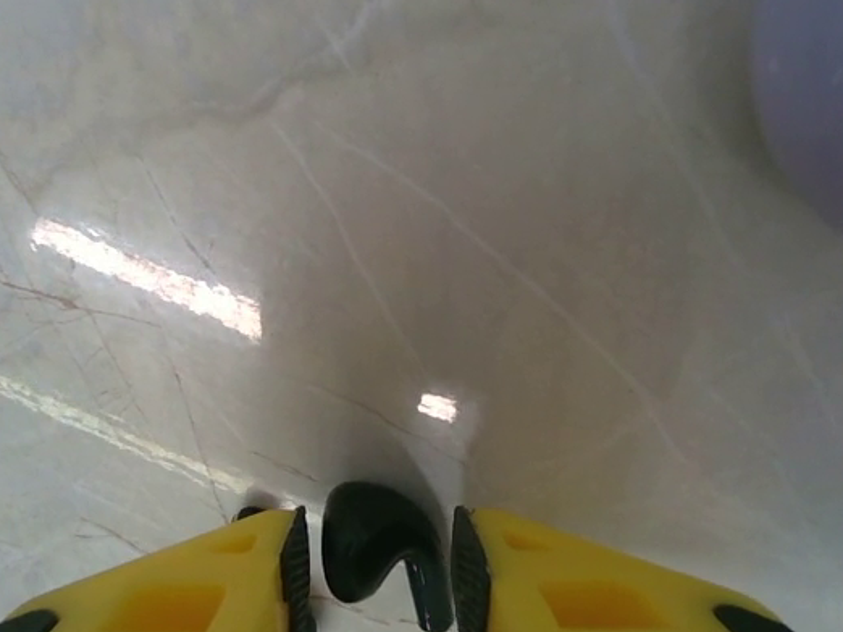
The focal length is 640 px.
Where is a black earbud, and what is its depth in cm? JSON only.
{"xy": [373, 540], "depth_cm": 8.9}
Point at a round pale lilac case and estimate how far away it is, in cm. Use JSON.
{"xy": [842, 75], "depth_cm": 5.2}
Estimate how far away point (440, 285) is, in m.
0.081
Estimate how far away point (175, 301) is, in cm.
9.0
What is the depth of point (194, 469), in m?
0.103
